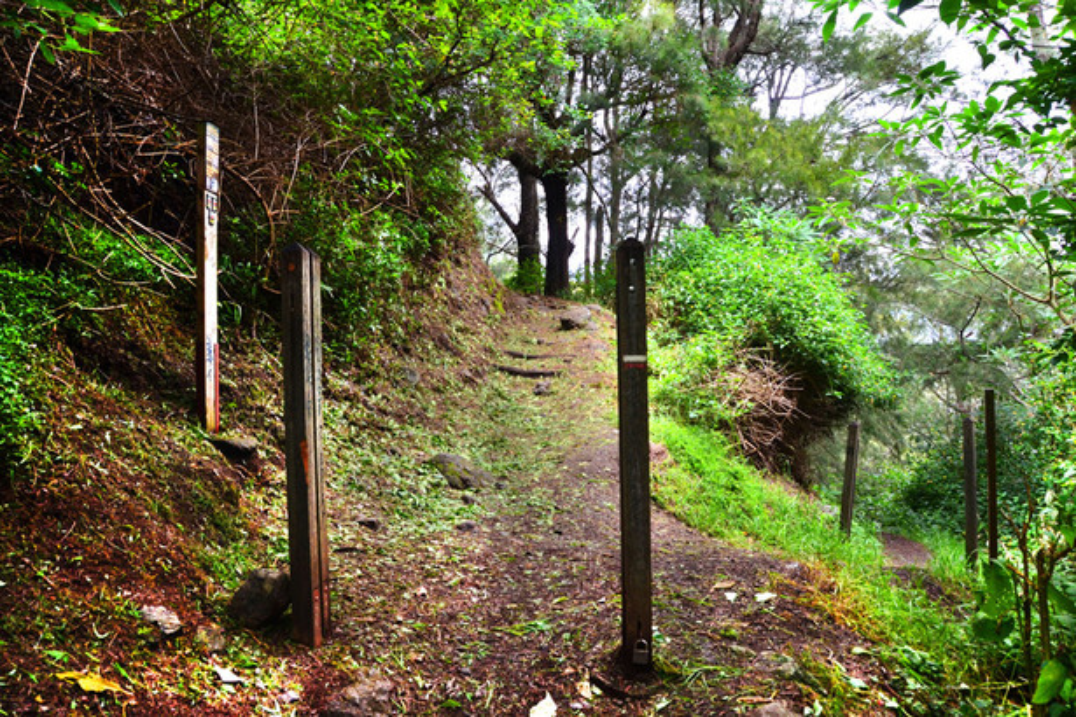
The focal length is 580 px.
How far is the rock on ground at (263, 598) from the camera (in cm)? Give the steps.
Edges: (230, 600), (290, 600)
Real span ≈ 28.4 cm
Apparent span = 290 - 230 = 60 px
Distance from the camera = focal length × real span / apparent span = 580 × 28.4 / 60 = 274.5 cm
